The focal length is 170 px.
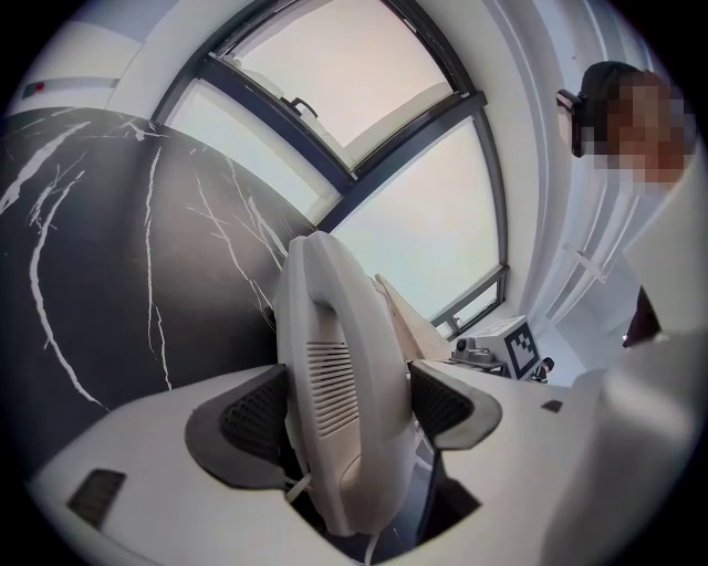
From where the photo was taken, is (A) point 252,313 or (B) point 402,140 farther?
(B) point 402,140

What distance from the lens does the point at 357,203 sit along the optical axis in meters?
0.723

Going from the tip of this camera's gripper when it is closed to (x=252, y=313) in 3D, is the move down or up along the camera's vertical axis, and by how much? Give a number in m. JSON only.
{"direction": "up", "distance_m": 0.028}

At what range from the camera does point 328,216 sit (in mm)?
728

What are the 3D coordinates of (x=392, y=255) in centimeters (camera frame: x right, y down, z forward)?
(26.8, -18.6, 109.7)

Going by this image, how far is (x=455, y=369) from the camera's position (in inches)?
3.33

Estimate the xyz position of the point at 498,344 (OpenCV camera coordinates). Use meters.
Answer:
(0.164, 0.069, 0.147)

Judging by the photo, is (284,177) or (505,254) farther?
(505,254)

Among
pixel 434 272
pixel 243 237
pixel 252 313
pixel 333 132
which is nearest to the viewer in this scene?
pixel 252 313

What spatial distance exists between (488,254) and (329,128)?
1.678 metres

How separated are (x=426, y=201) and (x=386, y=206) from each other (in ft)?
0.865

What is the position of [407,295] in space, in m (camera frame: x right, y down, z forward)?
(0.485, 0.107, 1.420)

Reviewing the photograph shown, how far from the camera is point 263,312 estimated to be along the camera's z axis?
0.139 meters

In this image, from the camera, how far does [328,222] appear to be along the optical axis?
29.39 inches

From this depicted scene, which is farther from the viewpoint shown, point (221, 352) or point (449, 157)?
point (449, 157)

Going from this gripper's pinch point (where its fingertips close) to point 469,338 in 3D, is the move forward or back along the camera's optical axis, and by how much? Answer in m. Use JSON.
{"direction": "forward", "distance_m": 0.085}

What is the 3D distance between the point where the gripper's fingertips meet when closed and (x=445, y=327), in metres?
2.326

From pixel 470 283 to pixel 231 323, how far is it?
2.015 m

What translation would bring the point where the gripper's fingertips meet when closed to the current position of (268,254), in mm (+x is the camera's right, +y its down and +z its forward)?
(-116, -91, 91)

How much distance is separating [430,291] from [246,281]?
1.566 m

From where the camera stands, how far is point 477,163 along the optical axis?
2.523 feet

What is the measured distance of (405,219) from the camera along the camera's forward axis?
3.086 ft

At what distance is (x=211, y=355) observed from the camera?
3.16 inches

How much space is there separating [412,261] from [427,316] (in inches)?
35.41

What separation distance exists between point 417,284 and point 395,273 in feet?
0.947

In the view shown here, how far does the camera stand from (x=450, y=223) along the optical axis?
103.3 cm

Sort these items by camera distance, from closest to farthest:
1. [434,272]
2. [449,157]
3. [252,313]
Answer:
1. [252,313]
2. [449,157]
3. [434,272]
